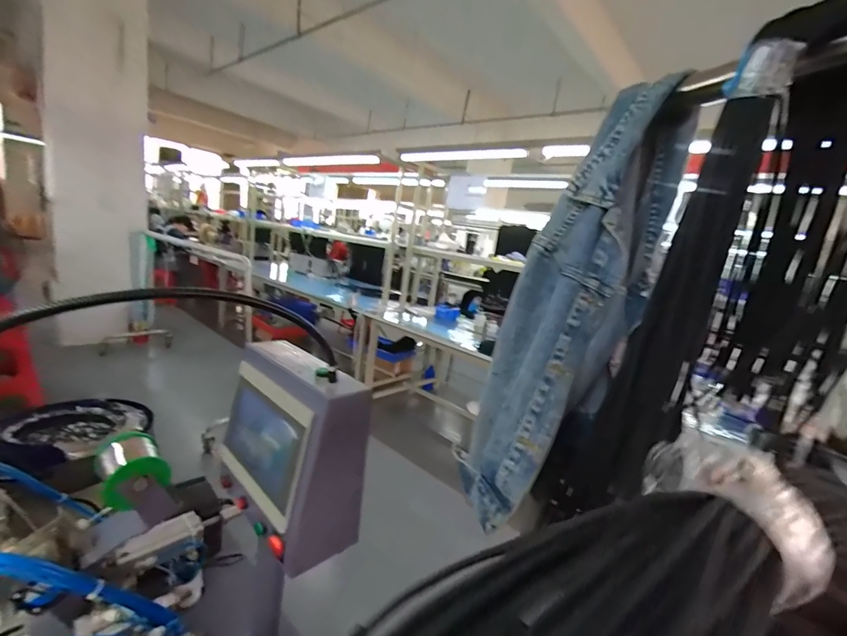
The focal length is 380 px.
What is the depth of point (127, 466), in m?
0.466
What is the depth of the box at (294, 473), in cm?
50.4
